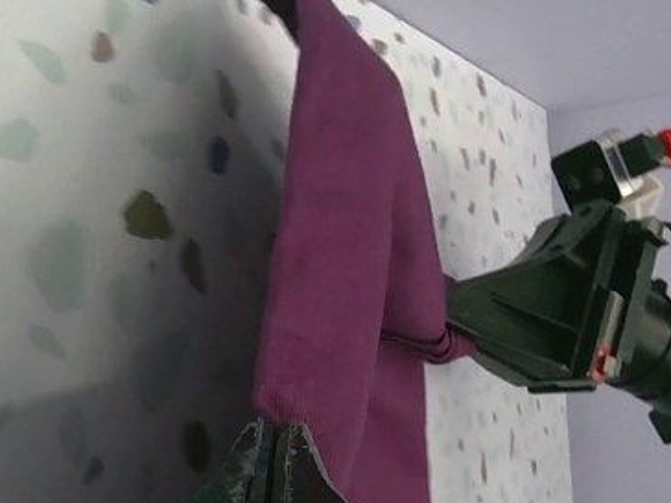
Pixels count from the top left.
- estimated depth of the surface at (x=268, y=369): 163 millimeters
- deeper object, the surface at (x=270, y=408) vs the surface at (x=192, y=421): The surface at (x=192, y=421)
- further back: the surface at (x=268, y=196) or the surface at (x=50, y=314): The surface at (x=268, y=196)
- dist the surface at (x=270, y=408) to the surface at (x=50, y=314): 76 millimeters
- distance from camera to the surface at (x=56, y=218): 203 millimeters
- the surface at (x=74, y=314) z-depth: 205 millimeters
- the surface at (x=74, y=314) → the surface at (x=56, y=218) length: 28 millimeters
